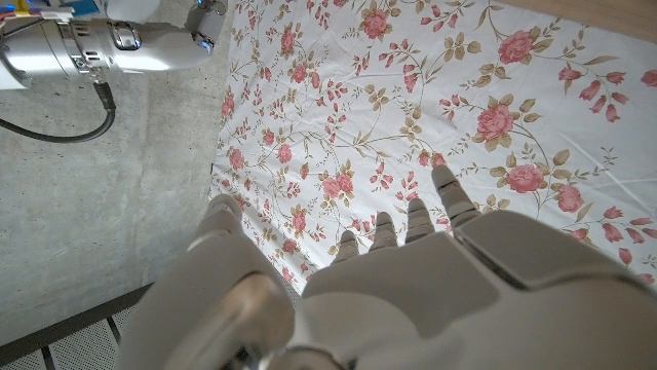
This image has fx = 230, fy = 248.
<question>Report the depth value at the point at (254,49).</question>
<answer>It's about 749 millimetres away.</answer>
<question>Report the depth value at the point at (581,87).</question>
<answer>The point at (581,87) sits about 357 millimetres away.</answer>
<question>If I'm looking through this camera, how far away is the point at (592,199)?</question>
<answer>The point at (592,199) sits about 359 millimetres away.</answer>
